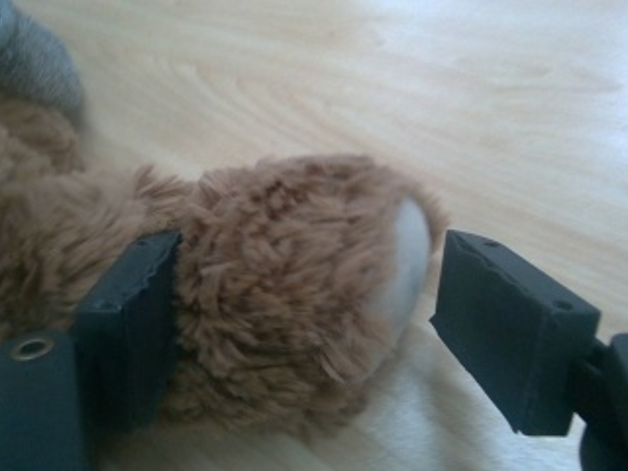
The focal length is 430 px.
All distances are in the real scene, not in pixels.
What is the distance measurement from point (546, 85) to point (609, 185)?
5.4 centimetres

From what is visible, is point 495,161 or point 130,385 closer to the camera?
point 130,385

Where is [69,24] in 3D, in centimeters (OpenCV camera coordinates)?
(-17.4, -15.1, 28.7)

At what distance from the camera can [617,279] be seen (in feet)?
0.431

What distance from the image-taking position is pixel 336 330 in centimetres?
8.8

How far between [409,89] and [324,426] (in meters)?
0.144

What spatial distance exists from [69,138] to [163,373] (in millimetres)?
140

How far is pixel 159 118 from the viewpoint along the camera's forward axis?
20.7 centimetres

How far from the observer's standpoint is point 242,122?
0.196 m

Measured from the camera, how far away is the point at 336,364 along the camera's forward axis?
8.8 centimetres

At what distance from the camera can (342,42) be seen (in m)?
0.220

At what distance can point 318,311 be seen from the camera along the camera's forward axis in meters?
0.087

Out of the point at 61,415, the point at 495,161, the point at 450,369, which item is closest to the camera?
the point at 61,415

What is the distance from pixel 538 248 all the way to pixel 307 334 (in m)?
0.091

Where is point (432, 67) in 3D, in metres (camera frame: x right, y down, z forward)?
(0.053, -0.076, 0.198)

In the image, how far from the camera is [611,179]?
151mm

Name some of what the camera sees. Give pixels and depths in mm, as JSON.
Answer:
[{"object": "brown plush limb", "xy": [283, 273], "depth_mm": 88}]

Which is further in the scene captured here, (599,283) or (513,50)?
(513,50)
